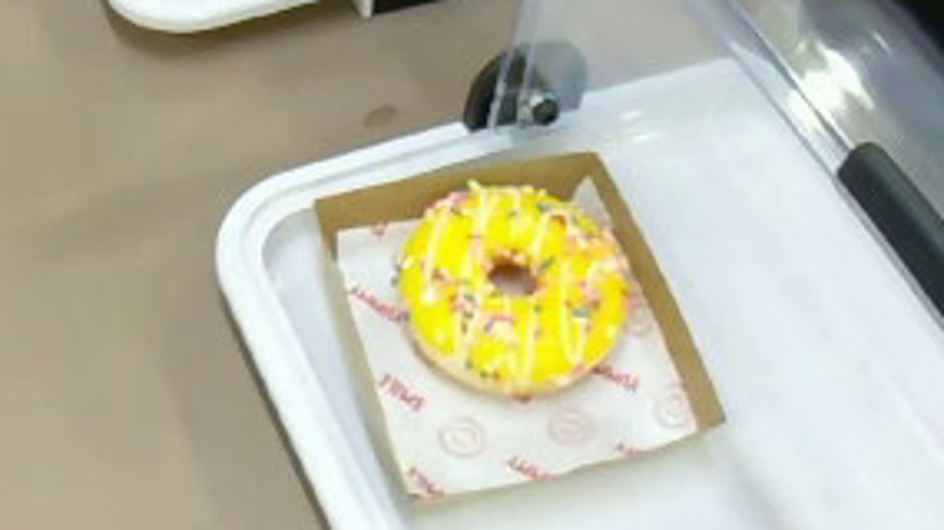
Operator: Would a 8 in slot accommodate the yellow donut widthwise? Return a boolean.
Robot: true
